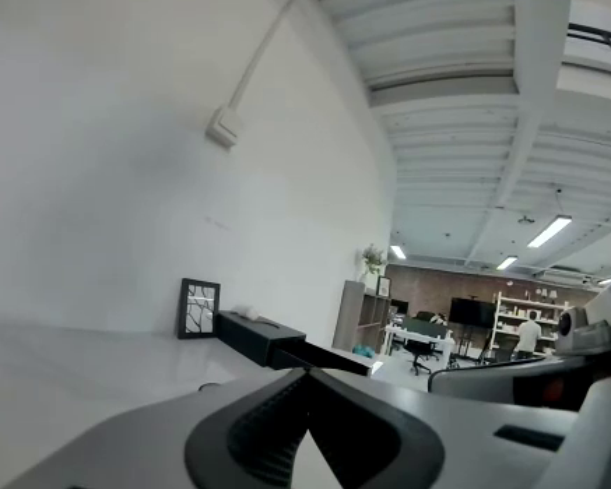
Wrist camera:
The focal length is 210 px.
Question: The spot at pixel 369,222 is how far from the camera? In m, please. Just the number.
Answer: 1.554

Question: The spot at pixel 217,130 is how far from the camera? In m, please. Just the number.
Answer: 0.503

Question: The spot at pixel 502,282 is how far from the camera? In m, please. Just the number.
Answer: 3.744

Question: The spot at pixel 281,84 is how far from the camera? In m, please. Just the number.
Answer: 0.730

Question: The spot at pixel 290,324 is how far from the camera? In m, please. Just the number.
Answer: 0.851

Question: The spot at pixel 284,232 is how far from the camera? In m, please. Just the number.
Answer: 0.798

